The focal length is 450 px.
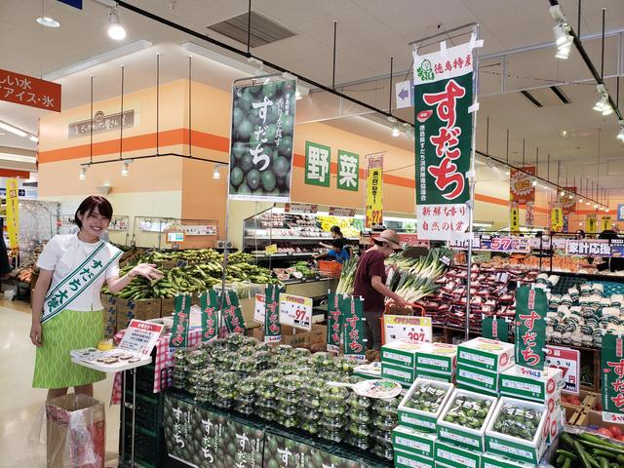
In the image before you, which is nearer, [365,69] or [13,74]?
[13,74]

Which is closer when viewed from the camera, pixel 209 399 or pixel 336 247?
pixel 209 399

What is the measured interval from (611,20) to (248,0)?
5214 millimetres

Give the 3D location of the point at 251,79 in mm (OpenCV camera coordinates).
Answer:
(-484, -1228, 3611)

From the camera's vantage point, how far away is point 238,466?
8.40 ft

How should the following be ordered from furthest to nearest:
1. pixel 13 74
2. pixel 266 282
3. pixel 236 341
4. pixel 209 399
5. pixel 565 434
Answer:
pixel 266 282 → pixel 13 74 → pixel 236 341 → pixel 209 399 → pixel 565 434

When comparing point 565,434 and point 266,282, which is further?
point 266,282

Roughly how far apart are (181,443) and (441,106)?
2.63 metres

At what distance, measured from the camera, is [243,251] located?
9539mm

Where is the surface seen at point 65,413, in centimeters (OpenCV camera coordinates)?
(-150, 109, 276)

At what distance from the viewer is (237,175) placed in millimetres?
3473

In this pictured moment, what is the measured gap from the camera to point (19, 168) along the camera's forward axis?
21.0 meters

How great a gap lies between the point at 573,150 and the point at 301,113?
34.8 ft

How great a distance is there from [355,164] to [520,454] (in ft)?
39.6

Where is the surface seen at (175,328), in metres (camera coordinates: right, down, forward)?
(-0.94, 0.65, 3.15)

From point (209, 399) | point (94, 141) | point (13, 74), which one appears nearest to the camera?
point (209, 399)

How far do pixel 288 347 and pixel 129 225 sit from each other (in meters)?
8.19

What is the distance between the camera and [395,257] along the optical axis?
7152 millimetres

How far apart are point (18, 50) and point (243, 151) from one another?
716 centimetres

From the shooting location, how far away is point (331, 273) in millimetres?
9211

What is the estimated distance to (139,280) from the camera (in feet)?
21.2

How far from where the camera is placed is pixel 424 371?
231 centimetres

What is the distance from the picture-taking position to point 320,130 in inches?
485
